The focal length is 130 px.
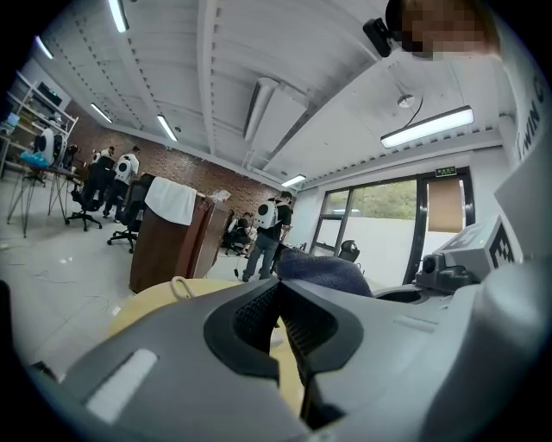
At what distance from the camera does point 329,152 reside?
2506 millimetres

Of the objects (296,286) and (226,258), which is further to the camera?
(226,258)

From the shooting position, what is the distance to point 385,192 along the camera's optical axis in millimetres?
2182

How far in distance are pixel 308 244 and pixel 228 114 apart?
3.770 metres

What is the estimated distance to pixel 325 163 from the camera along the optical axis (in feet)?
9.650

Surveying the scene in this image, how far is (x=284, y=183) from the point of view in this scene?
12.984ft

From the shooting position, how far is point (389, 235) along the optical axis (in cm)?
189.5

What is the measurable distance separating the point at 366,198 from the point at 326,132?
5.492ft

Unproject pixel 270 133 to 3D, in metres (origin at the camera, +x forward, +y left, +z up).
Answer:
(2.090, 0.110, 1.484)

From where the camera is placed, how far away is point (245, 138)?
2417 mm

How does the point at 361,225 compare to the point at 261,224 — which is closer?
the point at 261,224

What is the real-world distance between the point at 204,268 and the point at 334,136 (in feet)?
9.353

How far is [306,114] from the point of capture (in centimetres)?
176.2

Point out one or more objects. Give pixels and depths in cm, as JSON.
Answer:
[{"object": "blue cloth", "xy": [324, 269], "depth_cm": 10.7}]

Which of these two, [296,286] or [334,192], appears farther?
[334,192]

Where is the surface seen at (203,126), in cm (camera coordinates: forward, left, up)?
(264.0, 183.2, 227.1)

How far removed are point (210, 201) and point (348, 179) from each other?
119.17 inches

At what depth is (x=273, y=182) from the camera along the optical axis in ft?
14.837
